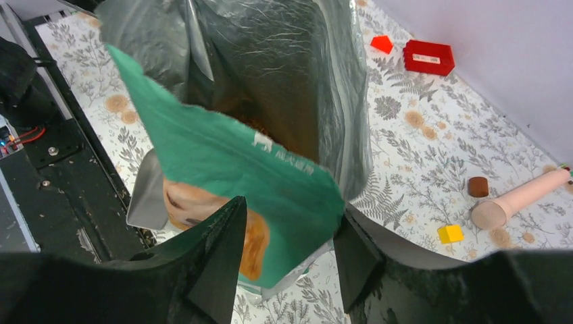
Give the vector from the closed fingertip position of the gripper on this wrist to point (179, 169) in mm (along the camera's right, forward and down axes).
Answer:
(-56, 2, -16)

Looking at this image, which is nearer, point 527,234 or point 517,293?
point 517,293

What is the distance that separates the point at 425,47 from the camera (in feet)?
2.142

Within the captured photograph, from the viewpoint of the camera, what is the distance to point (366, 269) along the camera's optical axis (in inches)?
3.12

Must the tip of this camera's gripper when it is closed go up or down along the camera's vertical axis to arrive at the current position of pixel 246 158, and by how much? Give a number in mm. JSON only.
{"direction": "up", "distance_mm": 21}

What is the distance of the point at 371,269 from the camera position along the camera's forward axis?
0.245 feet

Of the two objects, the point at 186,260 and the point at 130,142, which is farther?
the point at 130,142

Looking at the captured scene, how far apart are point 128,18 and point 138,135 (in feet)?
1.269

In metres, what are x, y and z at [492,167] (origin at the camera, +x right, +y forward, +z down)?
(0.399, 0.569, 0.003)

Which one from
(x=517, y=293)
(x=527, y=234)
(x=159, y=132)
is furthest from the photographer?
(x=527, y=234)

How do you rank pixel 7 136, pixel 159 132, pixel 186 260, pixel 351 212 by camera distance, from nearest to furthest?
1. pixel 186 260
2. pixel 351 212
3. pixel 159 132
4. pixel 7 136

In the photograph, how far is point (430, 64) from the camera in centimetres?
63.5

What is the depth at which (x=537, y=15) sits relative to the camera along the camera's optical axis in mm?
514

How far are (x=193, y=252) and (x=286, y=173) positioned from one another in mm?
56

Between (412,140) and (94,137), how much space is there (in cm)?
58.4

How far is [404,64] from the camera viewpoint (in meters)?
0.660

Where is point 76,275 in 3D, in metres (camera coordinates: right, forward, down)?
(-0.027, 0.037, 0.014)

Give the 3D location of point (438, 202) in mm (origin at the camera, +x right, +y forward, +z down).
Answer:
(268, 523, 66)

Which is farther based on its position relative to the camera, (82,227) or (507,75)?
(507,75)

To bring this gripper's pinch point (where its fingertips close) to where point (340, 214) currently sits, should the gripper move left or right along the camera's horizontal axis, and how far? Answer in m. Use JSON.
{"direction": "right", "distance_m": 0.022}

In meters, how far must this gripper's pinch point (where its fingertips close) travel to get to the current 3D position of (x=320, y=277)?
0.337

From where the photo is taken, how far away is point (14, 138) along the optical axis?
48.0 centimetres

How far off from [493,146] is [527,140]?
0.087 meters

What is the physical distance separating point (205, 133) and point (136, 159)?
1.406 ft

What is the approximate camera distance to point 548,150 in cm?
61.6

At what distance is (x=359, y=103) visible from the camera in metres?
0.137

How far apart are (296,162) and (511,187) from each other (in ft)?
1.997
